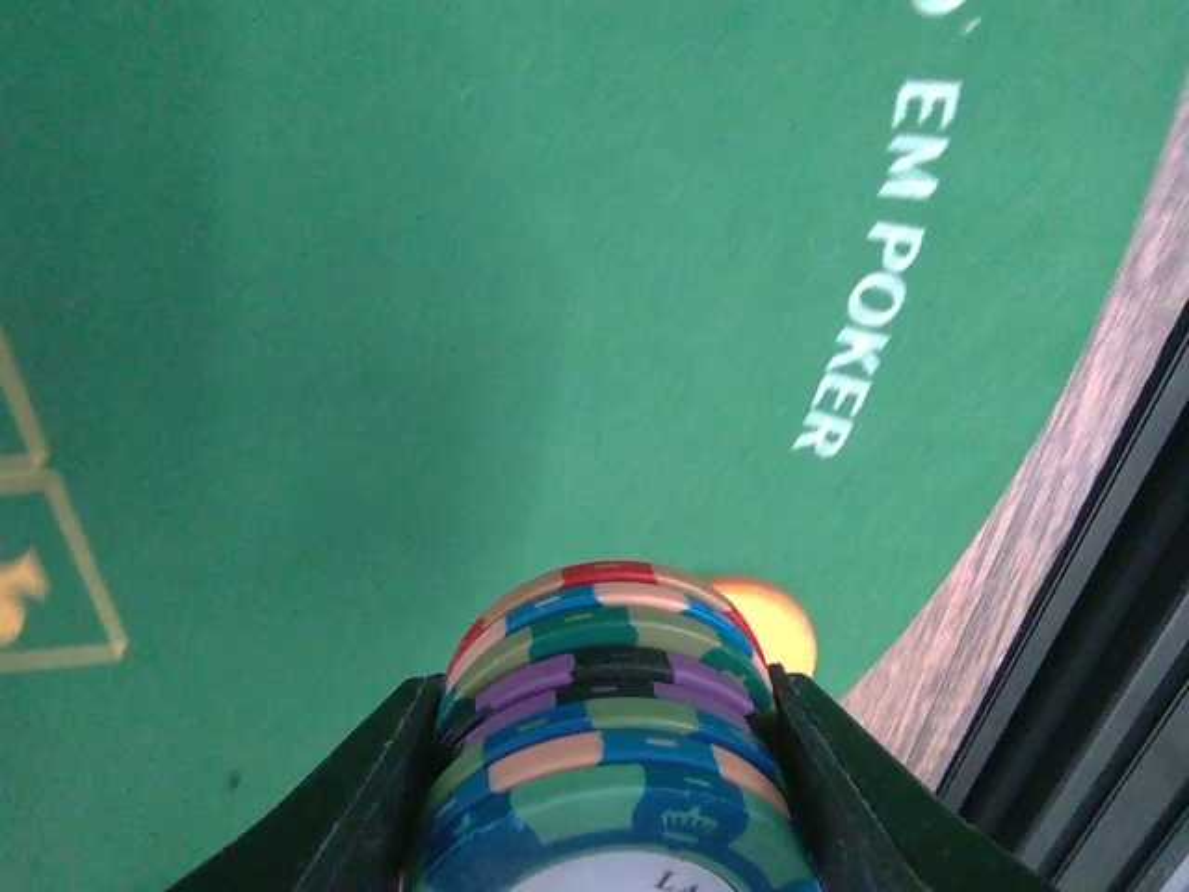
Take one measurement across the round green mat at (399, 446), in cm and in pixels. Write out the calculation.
Actual span ~ 19.7 cm
Edges: (51, 446), (1026, 446)
Apparent span = 1026 - 51 = 975 px
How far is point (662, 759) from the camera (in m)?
0.065
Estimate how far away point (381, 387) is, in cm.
13.7
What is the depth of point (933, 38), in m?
0.121
